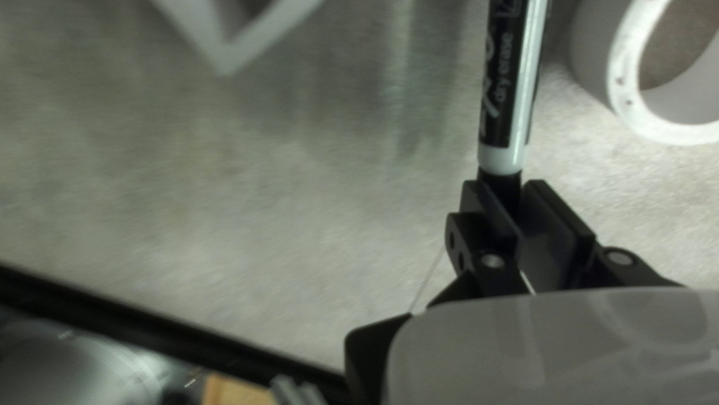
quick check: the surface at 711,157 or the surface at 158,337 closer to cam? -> Looks like the surface at 711,157.
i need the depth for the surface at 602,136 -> The camera is 6.8 inches from the surface at 602,136.
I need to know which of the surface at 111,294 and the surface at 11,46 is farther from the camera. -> I'd go with the surface at 111,294.
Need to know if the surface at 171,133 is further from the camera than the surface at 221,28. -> yes
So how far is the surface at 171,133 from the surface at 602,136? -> Around 7.3 inches, point to point.
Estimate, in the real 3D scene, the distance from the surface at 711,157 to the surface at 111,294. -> 12.3 inches
